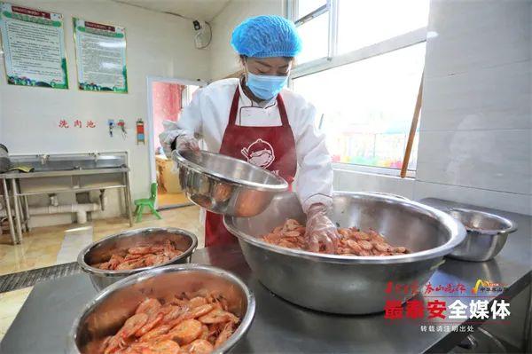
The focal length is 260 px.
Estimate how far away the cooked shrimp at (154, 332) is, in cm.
57.8
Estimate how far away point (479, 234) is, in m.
0.973
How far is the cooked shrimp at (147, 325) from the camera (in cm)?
59.6
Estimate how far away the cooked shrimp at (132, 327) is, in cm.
59.1
